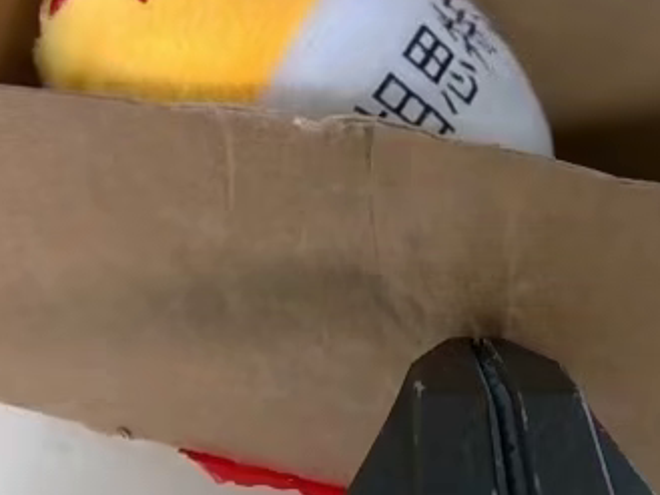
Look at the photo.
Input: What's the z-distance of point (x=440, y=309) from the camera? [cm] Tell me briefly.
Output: Point (x=440, y=309) sits 9.6 centimeters from the camera.
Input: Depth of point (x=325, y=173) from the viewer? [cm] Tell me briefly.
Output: Point (x=325, y=173) sits 9.2 centimeters from the camera.
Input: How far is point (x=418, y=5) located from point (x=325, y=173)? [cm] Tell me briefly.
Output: Taking depth into account, point (x=418, y=5) and point (x=325, y=173) are 5.7 centimeters apart.
